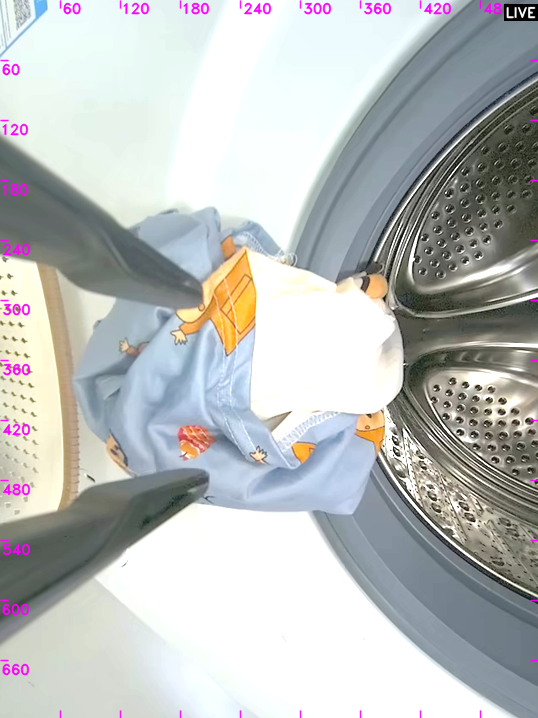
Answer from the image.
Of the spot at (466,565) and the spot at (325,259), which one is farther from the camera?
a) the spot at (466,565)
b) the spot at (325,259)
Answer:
a
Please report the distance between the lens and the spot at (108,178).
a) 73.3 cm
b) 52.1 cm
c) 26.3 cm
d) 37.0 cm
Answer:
c
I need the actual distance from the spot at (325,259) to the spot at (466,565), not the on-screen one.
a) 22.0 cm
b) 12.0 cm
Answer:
a
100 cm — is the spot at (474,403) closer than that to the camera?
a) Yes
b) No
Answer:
a
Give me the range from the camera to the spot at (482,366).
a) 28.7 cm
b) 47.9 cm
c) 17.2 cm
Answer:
b
